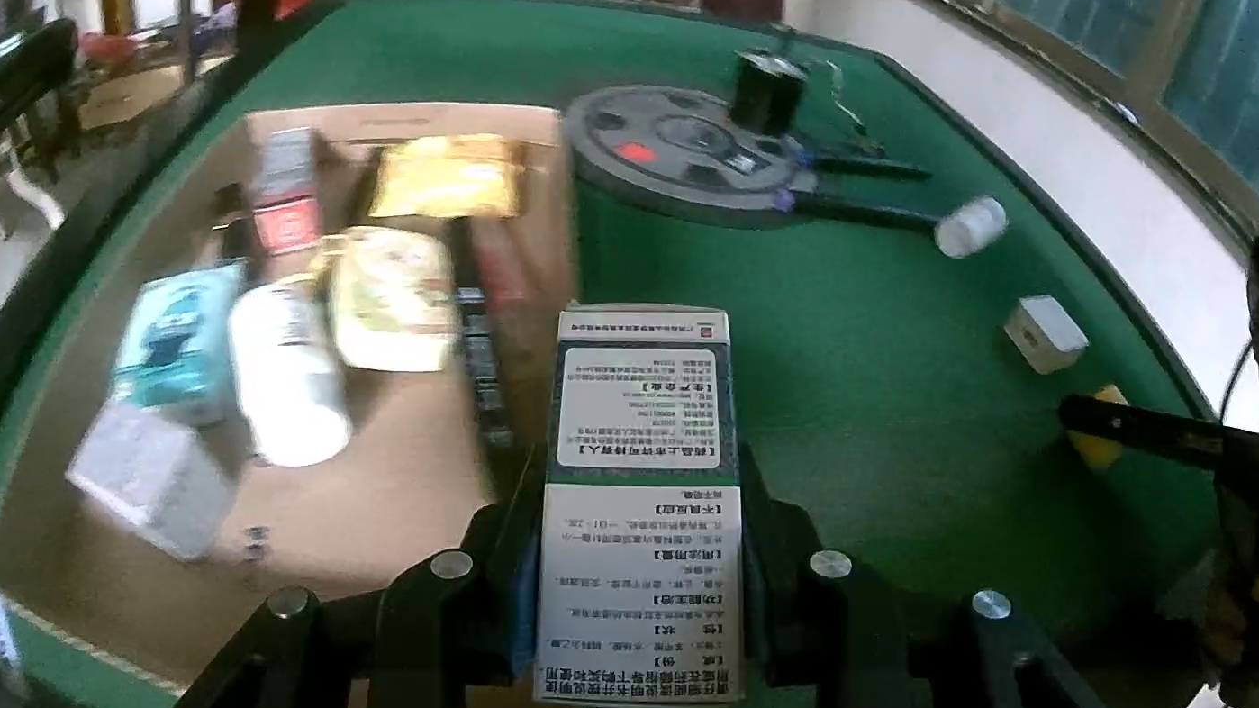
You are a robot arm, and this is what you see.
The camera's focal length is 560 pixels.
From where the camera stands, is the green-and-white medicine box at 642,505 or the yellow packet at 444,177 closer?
I'd say the green-and-white medicine box.
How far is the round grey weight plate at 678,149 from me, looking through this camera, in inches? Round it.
The depth is 14 inches.
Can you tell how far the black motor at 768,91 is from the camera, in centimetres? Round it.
That's 39 centimetres.
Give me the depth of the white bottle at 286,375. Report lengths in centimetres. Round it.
It's roughly 15 centimetres from the lens.
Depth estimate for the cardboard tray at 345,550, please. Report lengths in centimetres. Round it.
Around 14 centimetres.
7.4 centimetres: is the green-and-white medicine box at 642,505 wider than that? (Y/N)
N
